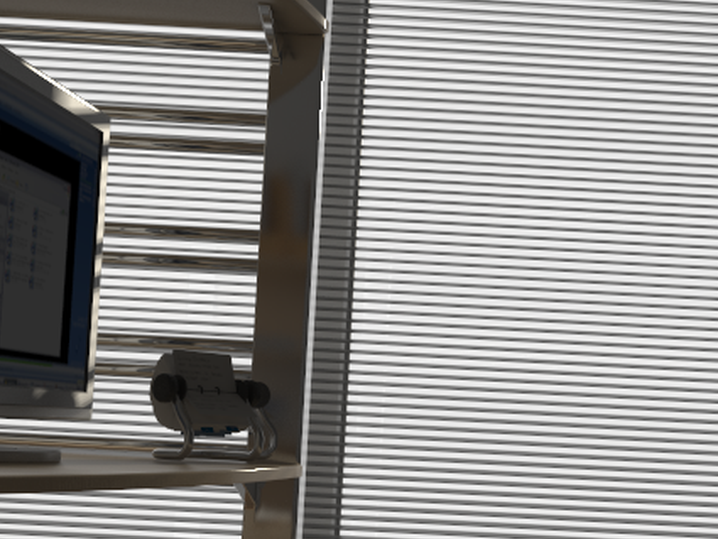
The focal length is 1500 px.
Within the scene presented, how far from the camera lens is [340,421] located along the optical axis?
2899mm

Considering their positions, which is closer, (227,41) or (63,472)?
(63,472)

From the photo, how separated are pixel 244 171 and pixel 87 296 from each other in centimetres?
119

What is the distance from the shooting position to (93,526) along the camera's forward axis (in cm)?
290

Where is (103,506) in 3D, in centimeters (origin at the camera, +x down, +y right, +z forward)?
(45, -49, 290)

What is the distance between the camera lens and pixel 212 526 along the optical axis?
301cm

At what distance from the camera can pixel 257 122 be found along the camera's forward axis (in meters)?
2.05

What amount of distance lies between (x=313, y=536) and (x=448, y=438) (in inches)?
12.6

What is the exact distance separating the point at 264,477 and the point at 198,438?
117 centimetres

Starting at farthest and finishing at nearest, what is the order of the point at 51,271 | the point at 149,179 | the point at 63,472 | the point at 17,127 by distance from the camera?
the point at 149,179
the point at 51,271
the point at 17,127
the point at 63,472

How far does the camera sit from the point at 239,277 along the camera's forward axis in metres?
3.06

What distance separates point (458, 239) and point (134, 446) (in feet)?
3.85

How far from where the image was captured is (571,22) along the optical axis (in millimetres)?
3066

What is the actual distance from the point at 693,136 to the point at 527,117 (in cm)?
33

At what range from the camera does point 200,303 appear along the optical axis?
293 cm

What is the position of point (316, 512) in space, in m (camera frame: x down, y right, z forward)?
(0.48, -0.08, 2.97)

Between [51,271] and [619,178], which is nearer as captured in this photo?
[51,271]

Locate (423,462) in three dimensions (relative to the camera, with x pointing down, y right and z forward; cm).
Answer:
(39, 13, 299)

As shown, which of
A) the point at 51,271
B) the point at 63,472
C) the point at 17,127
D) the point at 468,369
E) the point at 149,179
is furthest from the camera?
the point at 149,179

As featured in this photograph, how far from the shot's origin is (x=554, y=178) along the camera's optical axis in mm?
2908

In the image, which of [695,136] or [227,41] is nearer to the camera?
[227,41]

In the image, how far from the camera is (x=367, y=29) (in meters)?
3.09

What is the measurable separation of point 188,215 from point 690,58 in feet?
3.50
